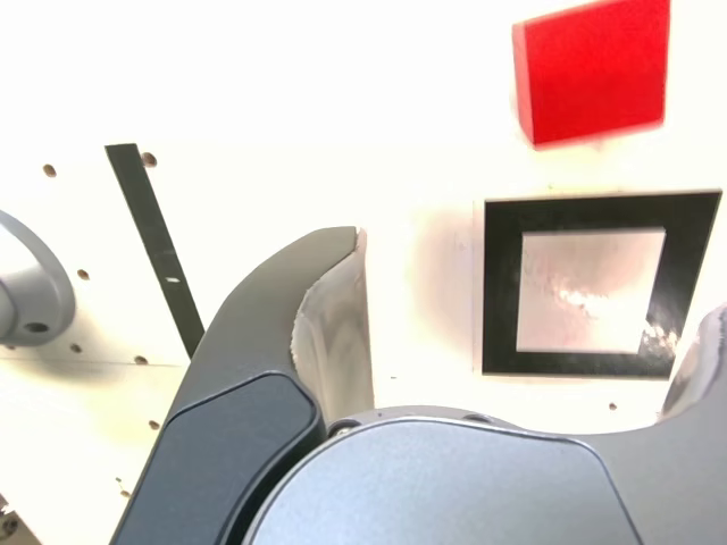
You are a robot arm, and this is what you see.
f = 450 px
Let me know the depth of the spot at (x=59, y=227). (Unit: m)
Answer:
0.263 metres
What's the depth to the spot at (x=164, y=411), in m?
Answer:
0.333 metres
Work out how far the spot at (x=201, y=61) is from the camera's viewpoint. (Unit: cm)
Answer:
20.0 centimetres
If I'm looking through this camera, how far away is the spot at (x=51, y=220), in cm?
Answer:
26.1 centimetres
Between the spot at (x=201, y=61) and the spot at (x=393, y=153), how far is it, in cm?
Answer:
9.7 centimetres
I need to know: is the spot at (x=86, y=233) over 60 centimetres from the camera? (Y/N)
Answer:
N
